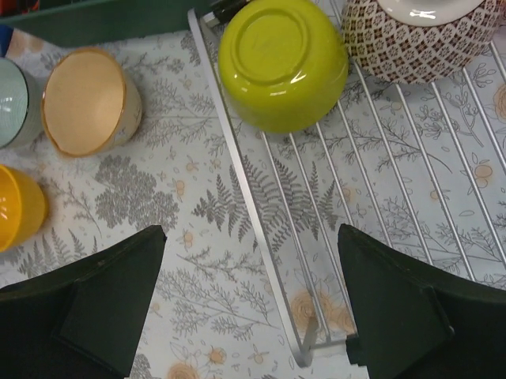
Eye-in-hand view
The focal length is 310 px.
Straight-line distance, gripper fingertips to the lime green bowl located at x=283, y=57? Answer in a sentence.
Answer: The straight-line distance between the gripper tips and the lime green bowl located at x=283, y=57 is 143 millimeters.
